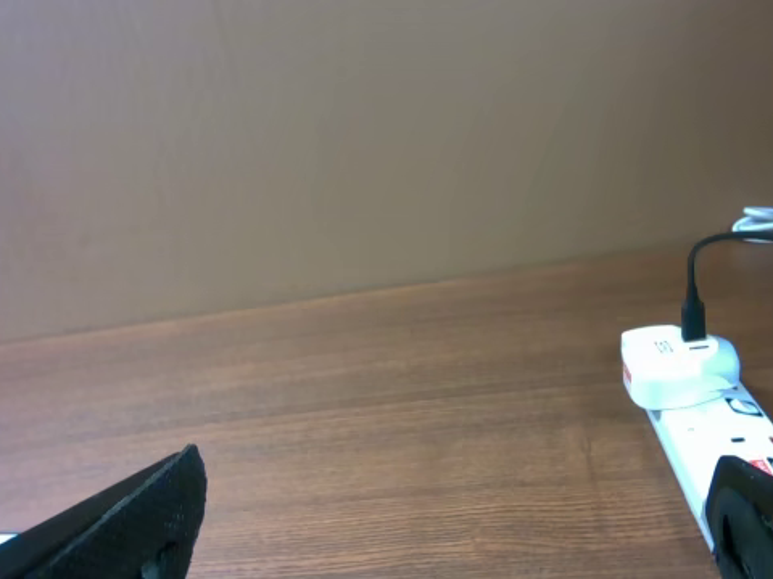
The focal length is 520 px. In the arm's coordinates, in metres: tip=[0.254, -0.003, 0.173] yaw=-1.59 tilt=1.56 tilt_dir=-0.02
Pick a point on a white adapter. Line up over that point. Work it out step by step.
White adapter: at (682, 375)
Spot straight below the gripper: below the picture
Error right in the picture ~ 0.118 m
Error up in the picture ~ 0.196 m
Picture right, in the arm's axes = (cos(yaw), sin(yaw)) = (cos(-1.59), sin(-1.59)) = (-0.019, -1.000)
Picture up, in the arm's axes = (-sin(yaw), cos(yaw)) = (1.000, -0.019)
Move = error right * picture right + error up * picture up = 0.118 * (-0.019, -1.000) + 0.196 * (1.000, -0.019) = (0.194, -0.122) m
New position = tip + move = (0.254, -0.003) + (0.194, -0.122) = (0.448, -0.125) m
Distance to move = sqrt(0.194**2 + (-0.122)**2) = 0.229 m
Lined up already (within 0.02 m)? 0.229 >= 0.02, so no
